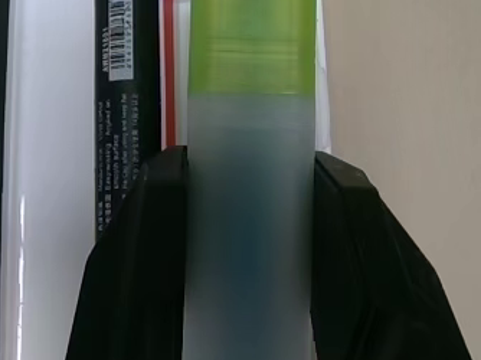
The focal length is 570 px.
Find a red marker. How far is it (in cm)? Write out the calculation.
Position in the image: (127, 102)
Edge pixels: (94, 90), (159, 89)
Size in pixels = sqrt((159 - 94)**2 + (90 - 89)**2) = 65 px
True size ~ 1.7 cm
Distance = focal length * true size / size in pixels = 570 * 1.7 / 65 = 14.9 cm
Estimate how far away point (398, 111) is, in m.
0.143
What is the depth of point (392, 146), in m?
0.141
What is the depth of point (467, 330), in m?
0.131
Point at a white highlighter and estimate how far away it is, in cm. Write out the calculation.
Position in the image: (249, 87)
Edge pixels: (189, 161), (313, 163)
Size in pixels = sqrt((313 - 189)**2 + (163 - 161)**2) = 124 px
True size ~ 2.4 cm
Distance = focal length * true size / size in pixels = 570 * 2.4 / 124 = 11.0 cm
